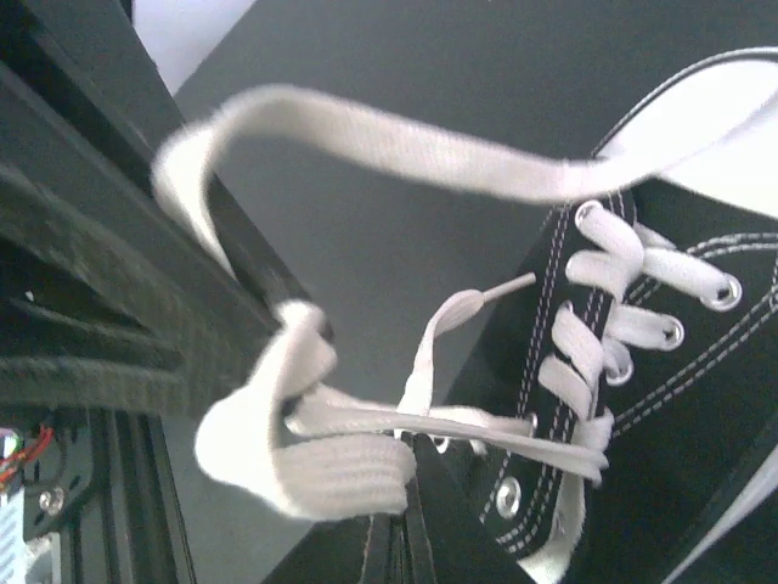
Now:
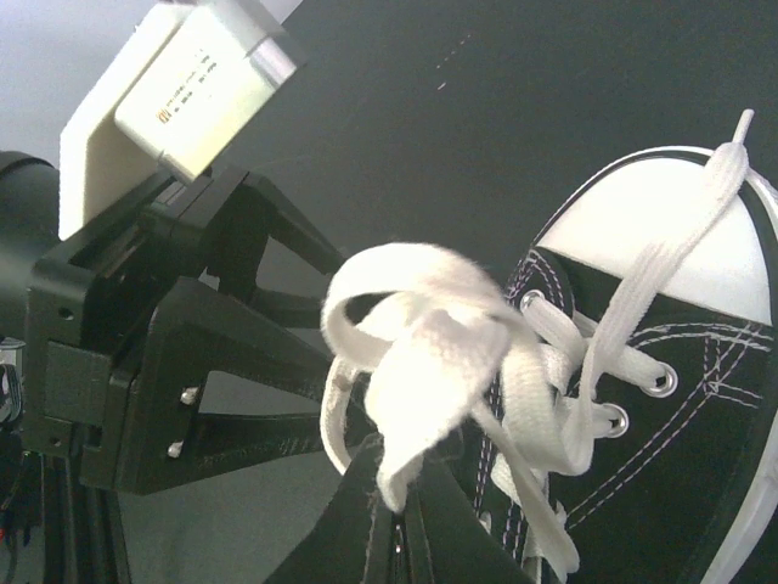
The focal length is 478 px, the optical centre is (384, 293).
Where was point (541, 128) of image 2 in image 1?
[601, 39]
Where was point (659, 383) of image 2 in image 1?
[721, 296]
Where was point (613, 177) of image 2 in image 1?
[687, 82]
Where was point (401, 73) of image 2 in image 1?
out of view
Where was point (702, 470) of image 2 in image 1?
[758, 382]
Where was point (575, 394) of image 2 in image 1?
[631, 303]
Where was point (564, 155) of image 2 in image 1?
[625, 68]
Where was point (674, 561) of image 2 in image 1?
[719, 467]
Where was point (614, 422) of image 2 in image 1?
[668, 334]
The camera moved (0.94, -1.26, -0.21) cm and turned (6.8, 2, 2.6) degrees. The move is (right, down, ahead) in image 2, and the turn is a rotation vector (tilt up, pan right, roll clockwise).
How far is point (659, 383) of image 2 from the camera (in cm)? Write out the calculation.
Match in image 1: (721, 296)
Lens distortion: small
Corrected for the turn = (721, 296) rotated by (-6.8, -2, -2.6) degrees = (700, 338)
Parallax in y = 338 - 383 = -45 px
Pixels from centre = 338 - 293 = 45 px
Depth = (focal length · move down - pixels from centre · move ahead) / parallax = (478 · (-1.26) - 45 · (-0.21)) / (-45) = (-602.28 - (-9.45)) / (-45) = -592.83 / (-45) = 13.2 cm
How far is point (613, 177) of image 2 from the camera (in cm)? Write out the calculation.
Match in image 1: (687, 82)
Lens distortion: small
Corrected for the turn = (687, 82) rotated by (-6.8, -2, -2.6) degrees = (644, 138)
Parallax in y = 138 - 177 = -39 px
Pixels from centre = 138 - 293 = -155 px
Depth = (focal length · move down - pixels from centre · move ahead) / parallax = (478 · (-1.26) - (-155) · (-0.21)) / (-39) = (-602.28 - 32.55) / (-39) = -634.83 / (-39) = 16.3 cm
